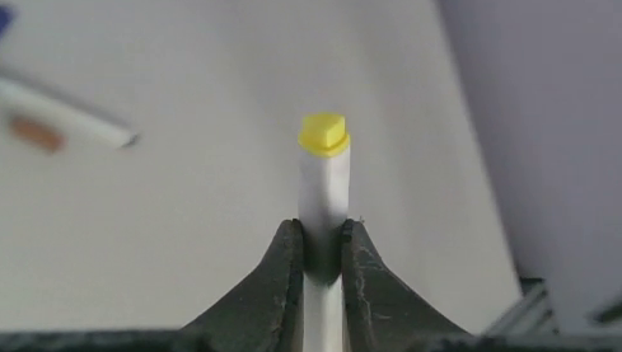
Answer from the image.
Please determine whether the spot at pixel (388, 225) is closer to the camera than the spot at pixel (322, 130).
No.
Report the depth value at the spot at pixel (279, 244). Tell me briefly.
Close to 12.4 cm.
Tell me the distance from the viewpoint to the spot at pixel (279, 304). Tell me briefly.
9.0 cm, roughly.
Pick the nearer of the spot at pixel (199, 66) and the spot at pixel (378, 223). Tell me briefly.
Going with the spot at pixel (199, 66).
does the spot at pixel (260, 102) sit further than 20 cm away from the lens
Yes.
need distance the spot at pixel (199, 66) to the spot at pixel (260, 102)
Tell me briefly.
The distance is about 6.4 cm.
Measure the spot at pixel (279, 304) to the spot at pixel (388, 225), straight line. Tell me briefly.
Approximately 49.5 cm.
